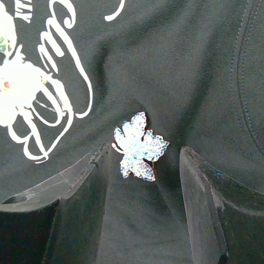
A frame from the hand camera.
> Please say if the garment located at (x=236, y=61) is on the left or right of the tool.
right
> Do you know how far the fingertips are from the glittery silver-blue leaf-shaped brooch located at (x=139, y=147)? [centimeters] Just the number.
1.1
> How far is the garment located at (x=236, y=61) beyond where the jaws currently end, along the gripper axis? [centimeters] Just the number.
3.4
